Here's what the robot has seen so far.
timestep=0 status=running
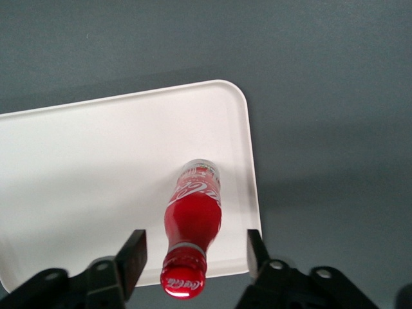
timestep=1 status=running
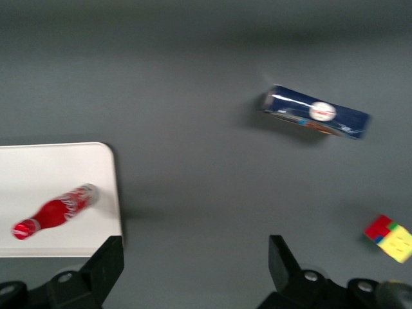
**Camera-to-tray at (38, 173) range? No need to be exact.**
about 560 millimeters

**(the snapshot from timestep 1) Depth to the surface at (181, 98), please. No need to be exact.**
about 514 millimeters

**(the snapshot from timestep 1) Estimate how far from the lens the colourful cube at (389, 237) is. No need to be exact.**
about 474 millimeters

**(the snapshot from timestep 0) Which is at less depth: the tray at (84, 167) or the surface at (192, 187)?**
the surface at (192, 187)

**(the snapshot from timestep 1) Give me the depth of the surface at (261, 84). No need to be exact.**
about 499 millimeters

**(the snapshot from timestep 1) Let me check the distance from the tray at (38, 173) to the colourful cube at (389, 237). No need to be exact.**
about 749 millimeters

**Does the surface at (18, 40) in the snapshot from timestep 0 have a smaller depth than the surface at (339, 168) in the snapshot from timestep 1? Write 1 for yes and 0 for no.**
1

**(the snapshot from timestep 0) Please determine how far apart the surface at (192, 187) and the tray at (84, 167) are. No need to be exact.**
about 173 millimeters

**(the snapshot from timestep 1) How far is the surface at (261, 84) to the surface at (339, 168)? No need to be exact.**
about 239 millimeters

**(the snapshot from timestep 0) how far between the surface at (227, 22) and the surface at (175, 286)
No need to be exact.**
about 271 millimeters

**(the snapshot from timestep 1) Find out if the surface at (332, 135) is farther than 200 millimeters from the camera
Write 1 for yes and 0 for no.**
1

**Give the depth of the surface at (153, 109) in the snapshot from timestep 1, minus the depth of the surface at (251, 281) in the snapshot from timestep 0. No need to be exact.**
153 millimeters

